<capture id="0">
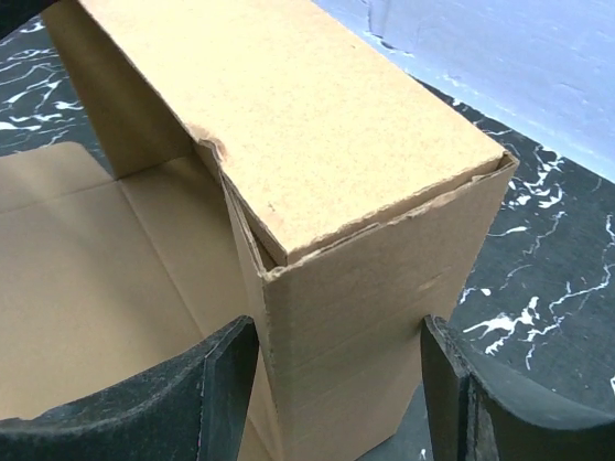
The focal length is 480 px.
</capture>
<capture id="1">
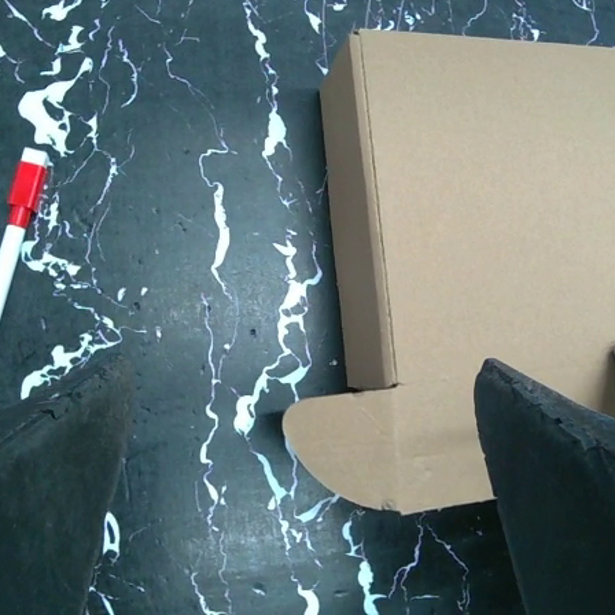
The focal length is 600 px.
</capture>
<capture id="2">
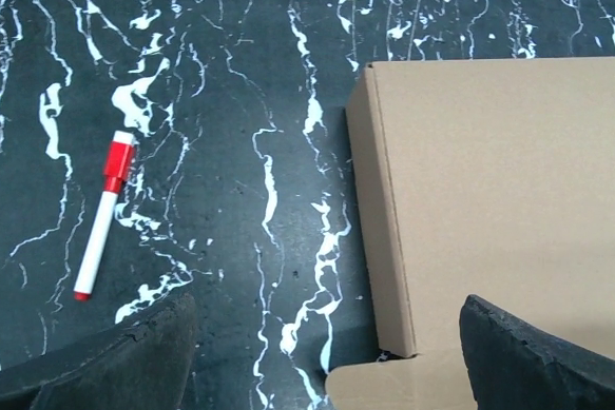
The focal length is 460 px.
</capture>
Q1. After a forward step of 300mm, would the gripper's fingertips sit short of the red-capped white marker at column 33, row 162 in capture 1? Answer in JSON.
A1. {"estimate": false}

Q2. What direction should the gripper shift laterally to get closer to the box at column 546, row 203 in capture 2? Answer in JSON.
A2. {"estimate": "right"}

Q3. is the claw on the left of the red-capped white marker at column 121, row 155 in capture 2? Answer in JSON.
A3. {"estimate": false}

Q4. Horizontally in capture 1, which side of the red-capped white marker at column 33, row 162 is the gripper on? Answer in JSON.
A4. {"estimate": "right"}

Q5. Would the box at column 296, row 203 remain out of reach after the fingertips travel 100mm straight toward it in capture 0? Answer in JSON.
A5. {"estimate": false}

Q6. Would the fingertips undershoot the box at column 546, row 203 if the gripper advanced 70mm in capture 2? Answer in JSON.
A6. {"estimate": true}

